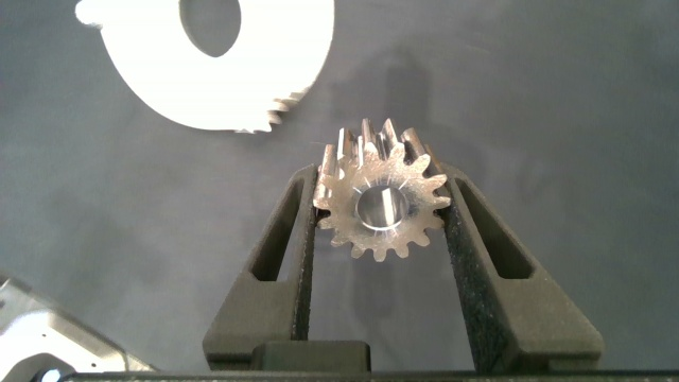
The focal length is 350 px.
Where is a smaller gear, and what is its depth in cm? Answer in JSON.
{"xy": [379, 204], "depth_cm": 10.6}
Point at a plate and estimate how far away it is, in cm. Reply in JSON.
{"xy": [278, 73], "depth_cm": 21.1}
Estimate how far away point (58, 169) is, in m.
0.258
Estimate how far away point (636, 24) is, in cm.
18.6
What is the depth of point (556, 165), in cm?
21.1
